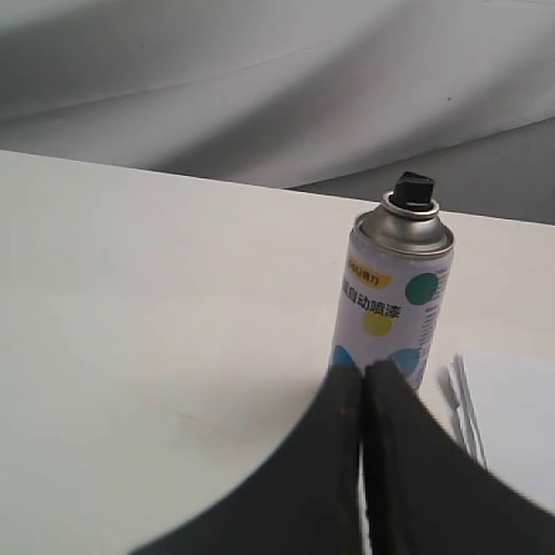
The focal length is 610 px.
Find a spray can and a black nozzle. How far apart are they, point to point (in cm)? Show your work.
Spray can: at (399, 258), depth ≈ 32.4 cm
Black nozzle: at (413, 190), depth ≈ 32.9 cm
Offset in the image plane ≈ 3.8 cm
Depth offset = 32.9 − 32.4 = 0.5 cm
Distance = √(offset in the image plane² + depth offset²) = √(3.8² + 0.5²) = 3.8 cm
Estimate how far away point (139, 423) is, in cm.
36.3
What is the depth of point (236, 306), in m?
0.48
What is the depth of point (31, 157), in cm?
67.7
